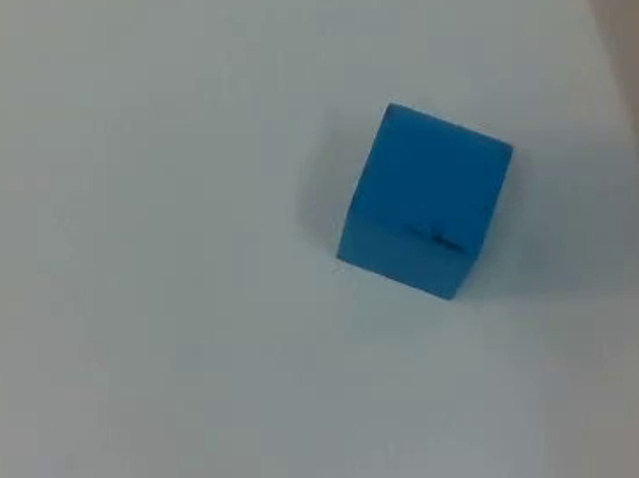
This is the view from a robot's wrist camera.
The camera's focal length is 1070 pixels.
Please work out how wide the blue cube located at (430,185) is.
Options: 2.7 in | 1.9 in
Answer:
1.9 in
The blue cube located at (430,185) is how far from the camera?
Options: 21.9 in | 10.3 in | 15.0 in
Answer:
15.0 in
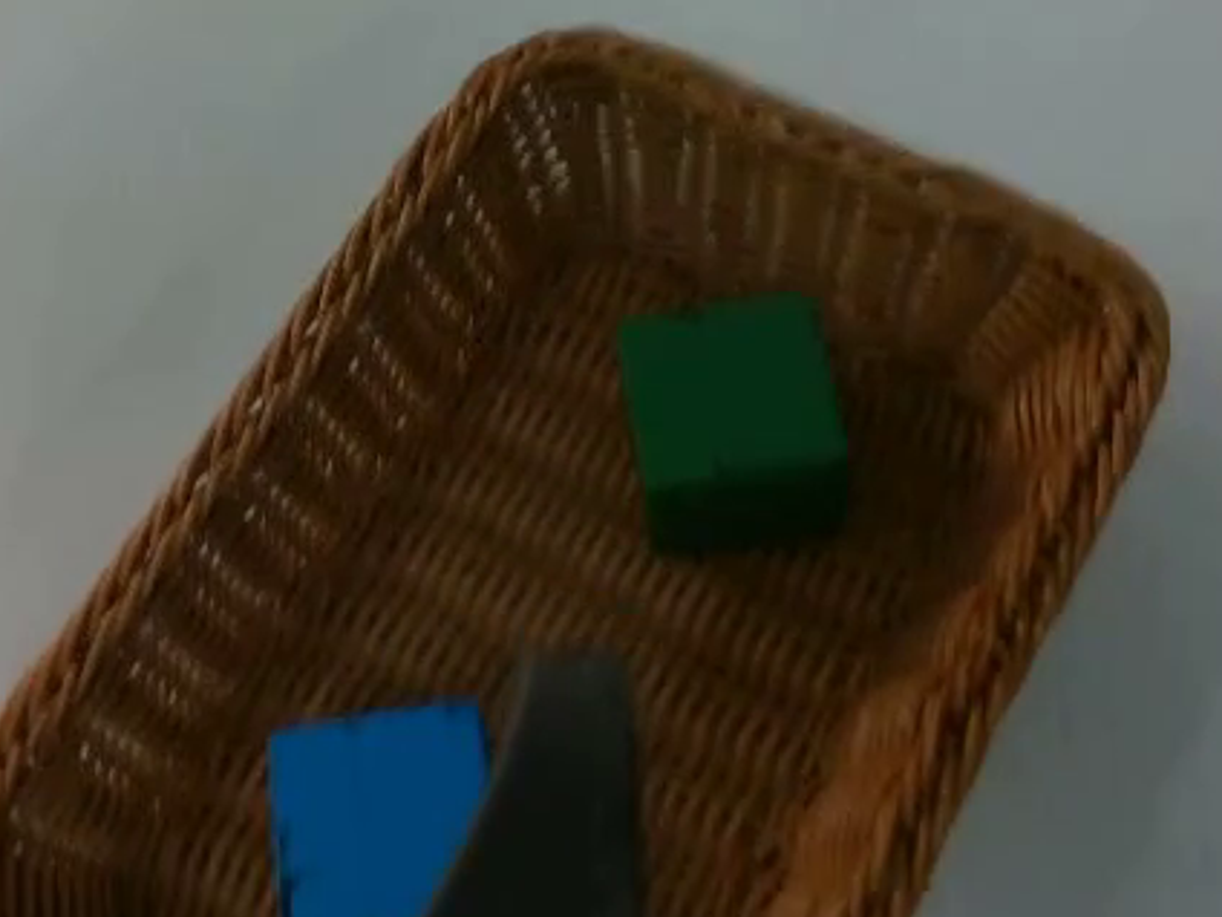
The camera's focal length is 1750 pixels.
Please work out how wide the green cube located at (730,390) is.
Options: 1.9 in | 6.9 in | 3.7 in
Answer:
1.9 in
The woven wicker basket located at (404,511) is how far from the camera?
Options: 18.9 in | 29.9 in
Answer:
18.9 in
